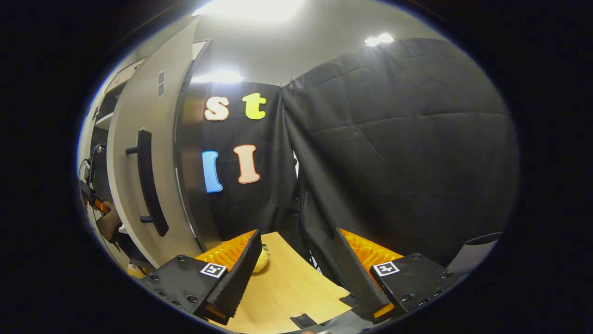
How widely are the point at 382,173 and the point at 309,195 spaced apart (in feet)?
1.98

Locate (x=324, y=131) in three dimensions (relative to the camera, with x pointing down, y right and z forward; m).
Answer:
(-0.249, 0.155, 0.792)

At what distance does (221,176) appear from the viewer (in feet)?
2.96

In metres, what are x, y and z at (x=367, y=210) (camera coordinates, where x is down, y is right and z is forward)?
(0.219, 0.341, 0.636)

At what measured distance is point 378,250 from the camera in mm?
89

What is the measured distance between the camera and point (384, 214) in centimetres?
55.5

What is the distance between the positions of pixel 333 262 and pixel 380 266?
3.135 ft

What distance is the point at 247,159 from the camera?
103.7 cm

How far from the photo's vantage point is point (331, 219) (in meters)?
0.80

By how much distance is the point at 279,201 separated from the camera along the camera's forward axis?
3.720 ft

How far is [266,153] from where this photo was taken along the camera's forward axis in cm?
113.0

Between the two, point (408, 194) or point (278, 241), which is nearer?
point (408, 194)

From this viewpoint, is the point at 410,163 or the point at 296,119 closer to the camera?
the point at 410,163

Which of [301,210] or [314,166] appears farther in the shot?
[301,210]

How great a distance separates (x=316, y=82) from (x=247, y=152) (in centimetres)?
74.9

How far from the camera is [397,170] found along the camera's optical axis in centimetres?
49.7

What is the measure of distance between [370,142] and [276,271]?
79.0cm
